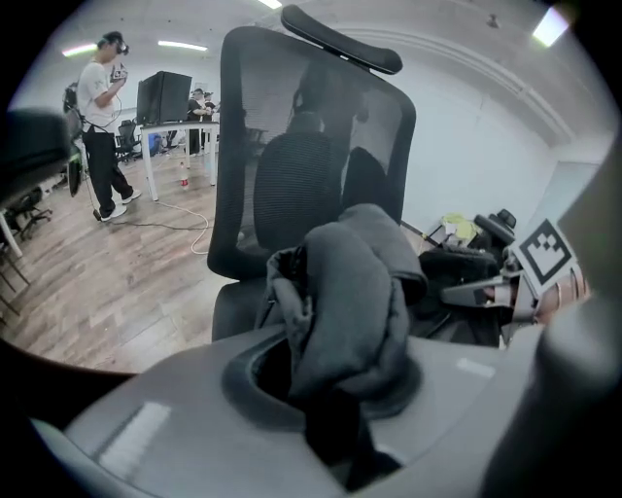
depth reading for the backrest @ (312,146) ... 24.0 centimeters
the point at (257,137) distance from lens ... 19.9 centimeters
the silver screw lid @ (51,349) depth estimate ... no silver screw lid in view
